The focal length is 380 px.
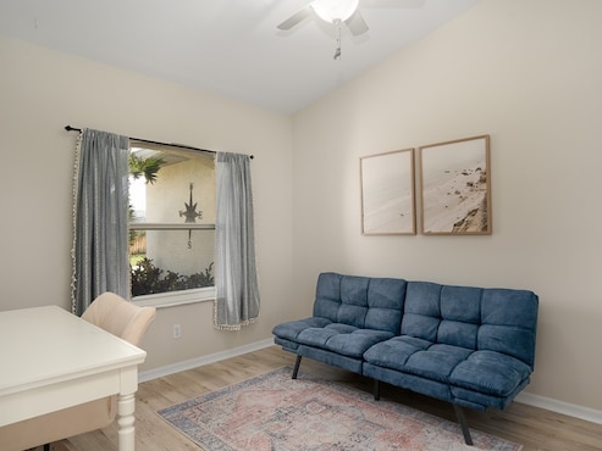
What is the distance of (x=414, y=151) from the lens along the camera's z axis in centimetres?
336

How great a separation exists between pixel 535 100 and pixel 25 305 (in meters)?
3.92

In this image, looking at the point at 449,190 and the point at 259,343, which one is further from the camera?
the point at 259,343

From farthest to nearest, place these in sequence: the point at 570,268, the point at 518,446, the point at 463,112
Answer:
the point at 463,112, the point at 570,268, the point at 518,446

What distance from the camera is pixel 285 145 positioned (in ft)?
14.5

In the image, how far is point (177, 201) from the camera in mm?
3575

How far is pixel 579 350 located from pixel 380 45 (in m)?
2.86

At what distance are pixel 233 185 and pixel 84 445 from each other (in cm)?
240

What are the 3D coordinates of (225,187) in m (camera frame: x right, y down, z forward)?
(-0.75, -0.38, 3.72)

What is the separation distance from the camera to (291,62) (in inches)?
135

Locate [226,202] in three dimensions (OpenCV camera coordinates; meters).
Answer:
(-0.74, -0.22, 3.72)

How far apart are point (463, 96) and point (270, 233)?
2.33 metres

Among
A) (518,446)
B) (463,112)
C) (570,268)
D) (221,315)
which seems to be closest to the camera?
(518,446)

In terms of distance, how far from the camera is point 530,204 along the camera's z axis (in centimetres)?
276

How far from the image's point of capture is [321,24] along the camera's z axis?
119 inches

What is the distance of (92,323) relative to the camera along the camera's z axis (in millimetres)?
2085

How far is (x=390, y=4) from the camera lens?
2865 mm

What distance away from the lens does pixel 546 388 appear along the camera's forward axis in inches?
105

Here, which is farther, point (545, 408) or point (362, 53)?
point (362, 53)

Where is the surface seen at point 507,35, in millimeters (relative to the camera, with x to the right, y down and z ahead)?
(1565, -1440, 2875)

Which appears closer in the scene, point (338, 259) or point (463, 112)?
point (463, 112)

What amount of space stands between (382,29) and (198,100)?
5.85 ft

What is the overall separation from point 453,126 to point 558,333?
176cm
